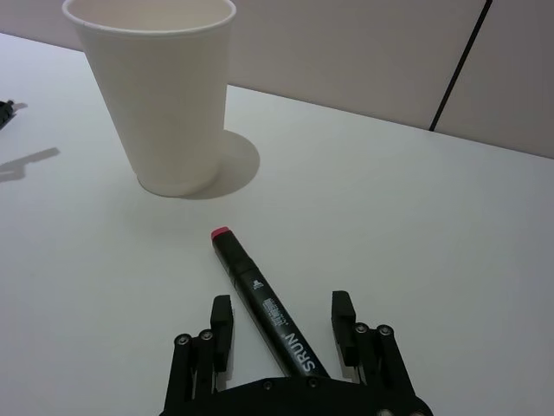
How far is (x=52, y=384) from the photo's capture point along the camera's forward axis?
0.162 metres

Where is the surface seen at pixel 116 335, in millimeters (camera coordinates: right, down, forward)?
(-85, 69, 182)

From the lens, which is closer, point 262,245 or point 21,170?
point 262,245

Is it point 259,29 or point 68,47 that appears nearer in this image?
point 259,29

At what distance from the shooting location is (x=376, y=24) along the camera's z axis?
295 millimetres

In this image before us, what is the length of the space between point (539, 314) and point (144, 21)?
321mm

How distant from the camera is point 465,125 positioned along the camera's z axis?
333mm

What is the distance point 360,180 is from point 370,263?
0.265ft

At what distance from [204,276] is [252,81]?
0.813ft

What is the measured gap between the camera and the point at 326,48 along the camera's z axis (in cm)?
32.5

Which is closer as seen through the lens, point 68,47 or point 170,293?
point 170,293

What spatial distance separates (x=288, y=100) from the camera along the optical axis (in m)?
0.352

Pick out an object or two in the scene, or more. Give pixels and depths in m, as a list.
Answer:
- marker pen (260, 295): 0.181 m

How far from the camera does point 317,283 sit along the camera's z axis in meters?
0.215

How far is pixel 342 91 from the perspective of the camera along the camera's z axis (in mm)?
351

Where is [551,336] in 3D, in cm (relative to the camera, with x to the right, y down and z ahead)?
(16.8, 7.8, 20.5)

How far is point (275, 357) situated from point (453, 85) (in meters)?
0.287

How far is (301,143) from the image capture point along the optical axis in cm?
31.0
